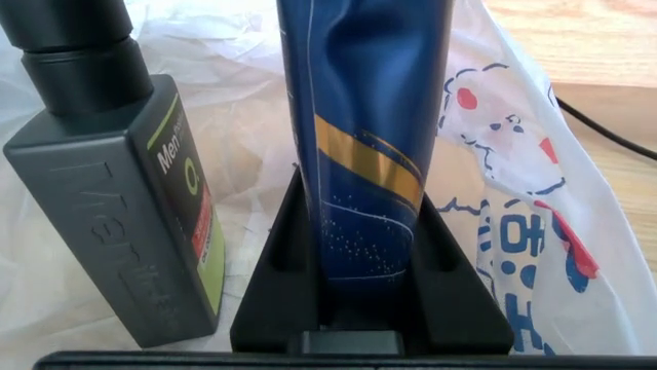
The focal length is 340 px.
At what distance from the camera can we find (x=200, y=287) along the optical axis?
0.128 m

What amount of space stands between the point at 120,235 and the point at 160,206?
0.59 inches

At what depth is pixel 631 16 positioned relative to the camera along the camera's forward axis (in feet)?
1.023

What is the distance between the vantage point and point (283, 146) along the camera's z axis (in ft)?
0.678

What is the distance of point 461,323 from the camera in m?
0.064

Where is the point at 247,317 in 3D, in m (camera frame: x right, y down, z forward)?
(-0.016, 0.027, 0.067)

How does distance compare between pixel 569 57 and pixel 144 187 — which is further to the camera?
pixel 569 57

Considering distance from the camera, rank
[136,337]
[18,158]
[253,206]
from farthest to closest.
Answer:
[253,206], [136,337], [18,158]

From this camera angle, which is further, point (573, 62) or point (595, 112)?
point (573, 62)

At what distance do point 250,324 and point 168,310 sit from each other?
78mm

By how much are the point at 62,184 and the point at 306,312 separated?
0.073 m

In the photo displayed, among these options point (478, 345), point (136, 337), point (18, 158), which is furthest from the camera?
point (136, 337)

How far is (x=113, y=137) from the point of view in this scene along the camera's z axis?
3.45 inches

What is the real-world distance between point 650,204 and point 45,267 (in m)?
0.303

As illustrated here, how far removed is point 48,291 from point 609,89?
1.355 ft

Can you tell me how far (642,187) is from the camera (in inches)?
7.58

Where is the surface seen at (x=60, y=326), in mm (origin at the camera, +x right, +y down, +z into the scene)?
(-112, 59, 140)

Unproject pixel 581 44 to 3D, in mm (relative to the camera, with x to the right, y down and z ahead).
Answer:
(261, -143, 337)

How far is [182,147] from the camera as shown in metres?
0.121

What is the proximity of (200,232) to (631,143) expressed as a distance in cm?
27.5

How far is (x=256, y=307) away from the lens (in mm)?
69

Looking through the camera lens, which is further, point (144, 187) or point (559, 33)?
point (559, 33)

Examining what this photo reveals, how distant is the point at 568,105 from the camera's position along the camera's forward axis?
0.888ft
